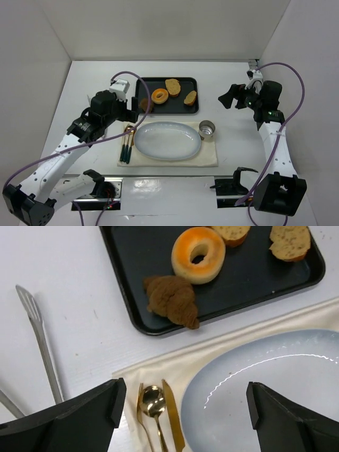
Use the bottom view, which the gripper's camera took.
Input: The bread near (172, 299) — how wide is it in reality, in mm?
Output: Looks like 67mm.
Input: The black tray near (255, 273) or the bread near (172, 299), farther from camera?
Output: The black tray lies farther out.
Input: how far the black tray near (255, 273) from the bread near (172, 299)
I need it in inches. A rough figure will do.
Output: About 7in apart.
